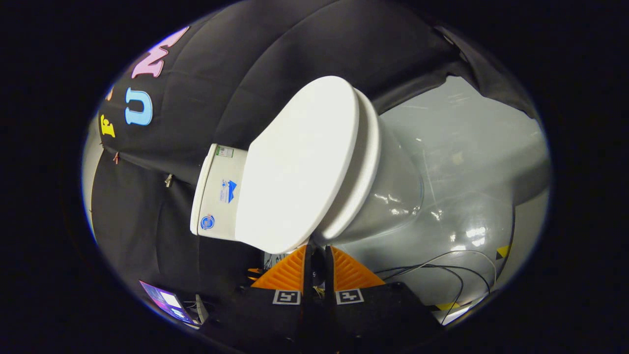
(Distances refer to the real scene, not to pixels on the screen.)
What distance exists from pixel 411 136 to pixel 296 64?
45.6 centimetres

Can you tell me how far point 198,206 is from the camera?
0.402 metres

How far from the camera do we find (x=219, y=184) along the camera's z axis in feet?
1.531

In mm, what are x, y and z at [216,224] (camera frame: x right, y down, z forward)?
(-323, 148, 419)

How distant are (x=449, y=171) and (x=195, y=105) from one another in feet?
3.166

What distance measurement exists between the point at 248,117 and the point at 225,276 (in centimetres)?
138.0

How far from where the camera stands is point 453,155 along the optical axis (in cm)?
25.6

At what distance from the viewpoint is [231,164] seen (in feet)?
1.682

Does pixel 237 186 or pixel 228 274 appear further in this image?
pixel 228 274

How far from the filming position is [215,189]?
0.454m

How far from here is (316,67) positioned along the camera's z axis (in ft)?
1.358

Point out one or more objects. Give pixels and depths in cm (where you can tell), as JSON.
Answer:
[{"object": "tank", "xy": [218, 193], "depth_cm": 45.5}, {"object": "bowl", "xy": [390, 196]}, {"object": "glossy grey floor", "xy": [457, 147]}, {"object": "toilet lid", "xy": [300, 164]}, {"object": "seat", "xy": [364, 167]}]

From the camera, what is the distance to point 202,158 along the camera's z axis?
927 mm

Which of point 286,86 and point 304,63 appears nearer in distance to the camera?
point 304,63

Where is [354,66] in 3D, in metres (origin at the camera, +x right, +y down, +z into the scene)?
(0.122, -0.467, 0.403)

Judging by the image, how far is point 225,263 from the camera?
103.4 cm

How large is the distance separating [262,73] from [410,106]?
1.676 feet

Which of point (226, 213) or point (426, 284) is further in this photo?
point (226, 213)
